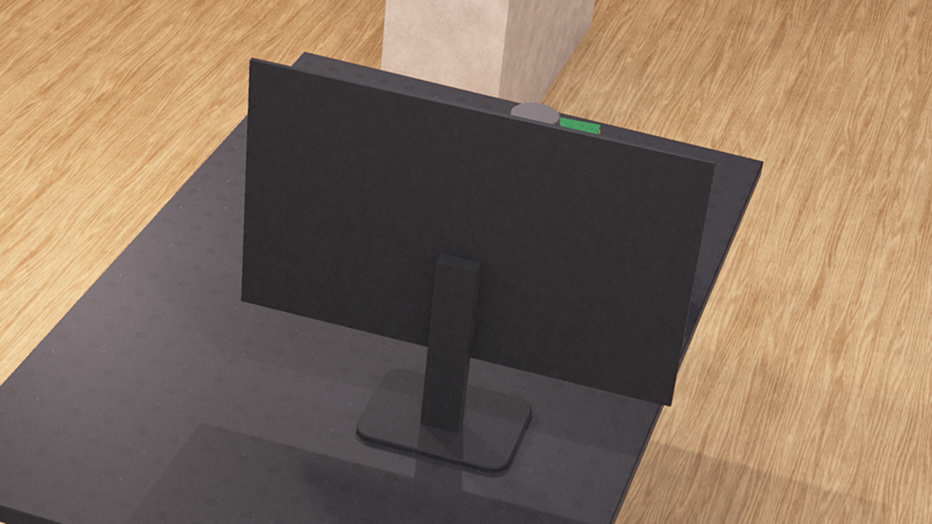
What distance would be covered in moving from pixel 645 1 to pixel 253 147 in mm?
2960

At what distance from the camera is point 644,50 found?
17.160ft

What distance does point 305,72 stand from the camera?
102.00 inches

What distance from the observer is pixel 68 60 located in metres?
4.911

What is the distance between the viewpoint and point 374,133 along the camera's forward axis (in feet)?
8.558

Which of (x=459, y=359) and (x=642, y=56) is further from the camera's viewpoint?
(x=642, y=56)

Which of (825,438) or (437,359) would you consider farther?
(825,438)

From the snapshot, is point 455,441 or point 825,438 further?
point 825,438

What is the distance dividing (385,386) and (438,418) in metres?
0.116

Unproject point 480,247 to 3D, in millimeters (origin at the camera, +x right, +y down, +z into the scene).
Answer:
(19, -20, 2653)

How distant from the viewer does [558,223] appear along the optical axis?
2.600m

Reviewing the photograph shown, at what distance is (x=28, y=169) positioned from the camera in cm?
447.5

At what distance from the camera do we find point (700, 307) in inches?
122.98

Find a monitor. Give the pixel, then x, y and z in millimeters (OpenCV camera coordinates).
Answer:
(468, 249), at (3, -16, 2661)

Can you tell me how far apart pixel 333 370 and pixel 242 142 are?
653 millimetres

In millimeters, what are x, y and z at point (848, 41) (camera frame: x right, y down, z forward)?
(1022, -588, 5381)

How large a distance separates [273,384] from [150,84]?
83.91 inches

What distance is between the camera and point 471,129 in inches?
100.96
